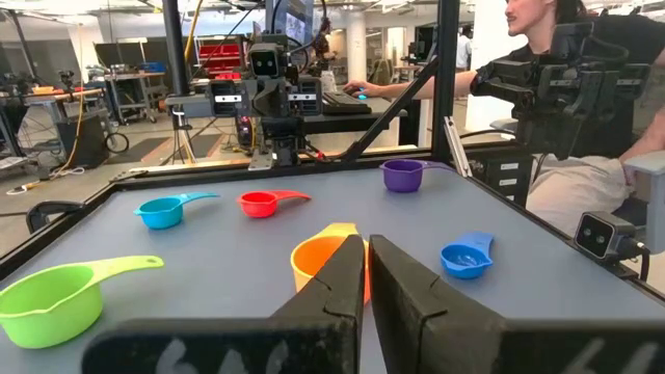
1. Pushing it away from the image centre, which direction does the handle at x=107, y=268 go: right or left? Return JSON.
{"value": "left"}
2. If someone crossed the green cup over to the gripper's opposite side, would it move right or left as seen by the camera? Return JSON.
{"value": "right"}
